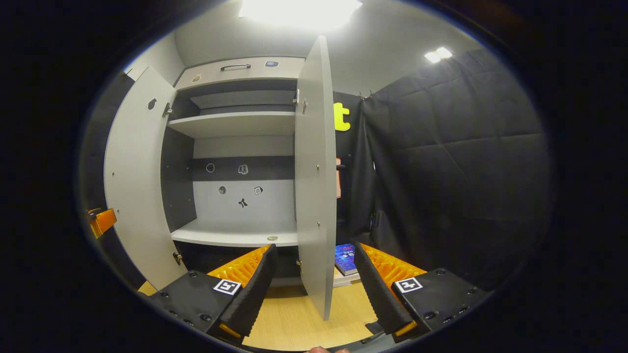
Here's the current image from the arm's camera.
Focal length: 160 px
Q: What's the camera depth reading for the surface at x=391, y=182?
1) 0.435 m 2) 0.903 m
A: 2
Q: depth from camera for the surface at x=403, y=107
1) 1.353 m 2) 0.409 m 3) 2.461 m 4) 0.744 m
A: 4
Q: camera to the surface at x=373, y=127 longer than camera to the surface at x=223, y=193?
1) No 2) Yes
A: 2
